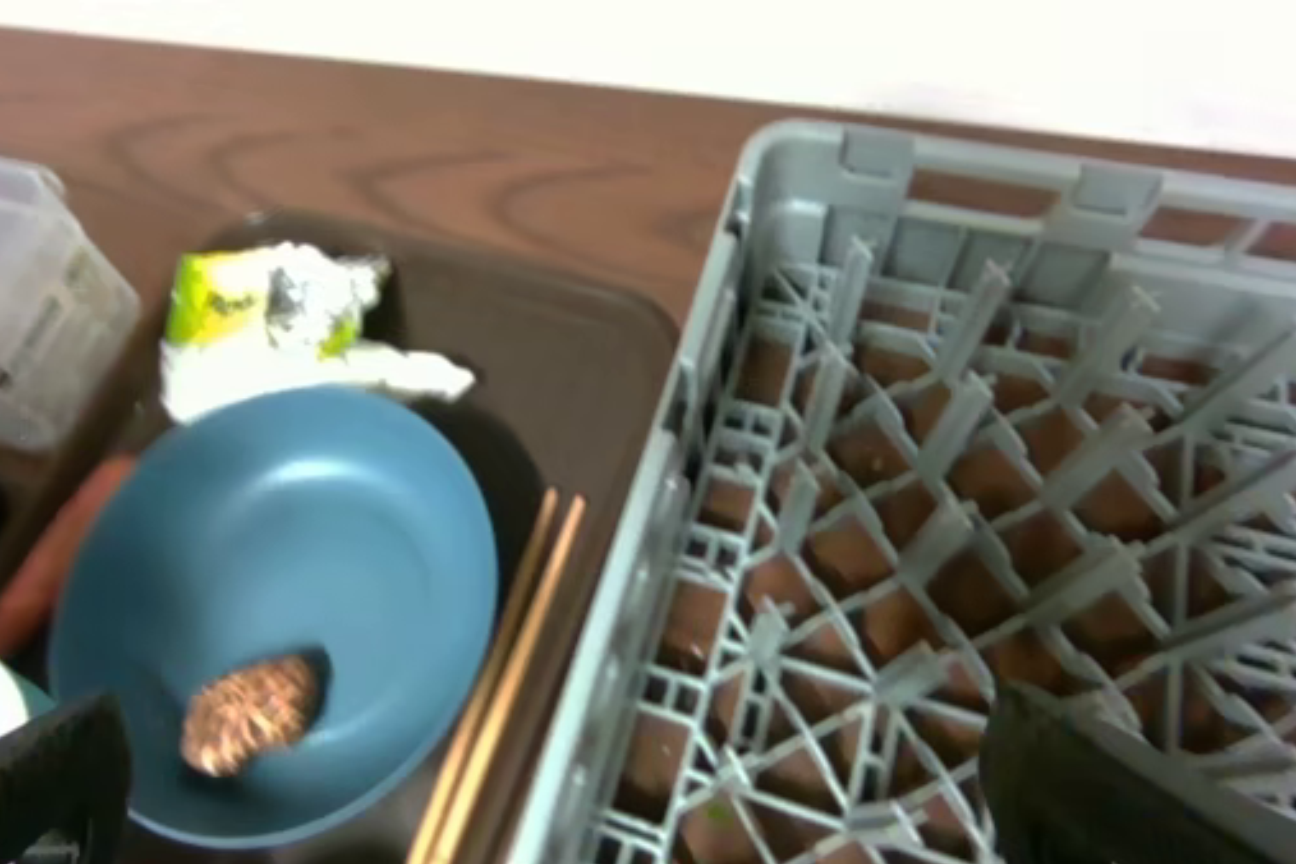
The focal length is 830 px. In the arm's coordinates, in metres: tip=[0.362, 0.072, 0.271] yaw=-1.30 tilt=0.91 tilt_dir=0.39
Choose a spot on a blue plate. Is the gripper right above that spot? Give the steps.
Blue plate: at (290, 538)
Spot straight below the gripper: (660, 845)
Offset right in the image ≈ -0.179 m
Offset up in the image ≈ 0.139 m
Image right, in the arm's axes = (cos(yaw), sin(yaw)) = (cos(-1.30), sin(-1.30)) = (0.267, -0.964)
Image up, in the arm's axes = (-sin(yaw), cos(yaw)) = (0.964, 0.267)
Move = offset right × image right + offset up × image up = -0.179 × (0.267, -0.964) + 0.139 × (0.964, 0.267) = (0.086, 0.210) m
Target = tip + move = (0.362, 0.072) + (0.086, 0.210) = (0.448, 0.282) m
Length of the move = √(0.086² + 0.210²) = 0.227 m
Lined up (within 0.02 m)? 0.227 ≥ 0.02, so no
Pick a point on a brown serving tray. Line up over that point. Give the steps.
Brown serving tray: at (566, 341)
Spot straight below the gripper: (660, 845)
Offset right in the image ≈ -0.040 m
Offset up in the image ≈ 0.247 m
Image right, in the arm's axes = (cos(yaw), sin(yaw)) = (cos(-1.30), sin(-1.30)) = (0.267, -0.964)
Image up, in the arm's axes = (-sin(yaw), cos(yaw)) = (0.964, 0.267)
Move = offset right × image right + offset up × image up = -0.040 × (0.267, -0.964) + 0.247 × (0.964, 0.267) = (0.227, 0.105) m
Target = tip + move = (0.362, 0.072) + (0.227, 0.105) = (0.589, 0.177) m
Length of the move = √(0.227² + 0.105²) = 0.250 m
Lined up to begin with (within 0.02 m)? 0.250 ≥ 0.02, so no
